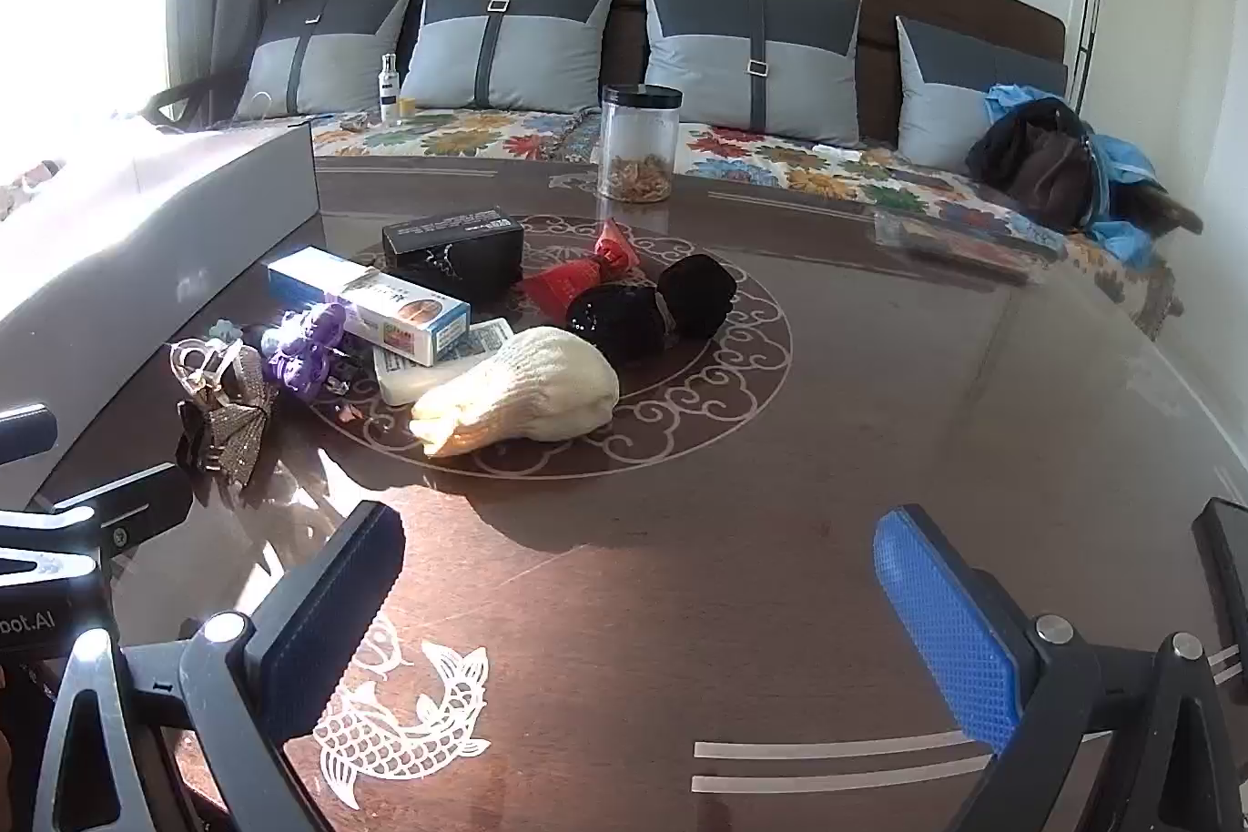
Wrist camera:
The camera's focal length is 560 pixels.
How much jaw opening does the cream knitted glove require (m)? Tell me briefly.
The cream knitted glove has a width of 0.05 metres.
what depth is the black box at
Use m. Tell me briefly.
Seen from the camera, the black box lies at a depth of 0.37 metres.
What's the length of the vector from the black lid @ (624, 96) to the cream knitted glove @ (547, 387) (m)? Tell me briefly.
The black lid @ (624, 96) and the cream knitted glove @ (547, 387) are 0.39 metres apart.
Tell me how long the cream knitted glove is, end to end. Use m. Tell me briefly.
Measured along its longest side, the cream knitted glove is about 0.10 metres.
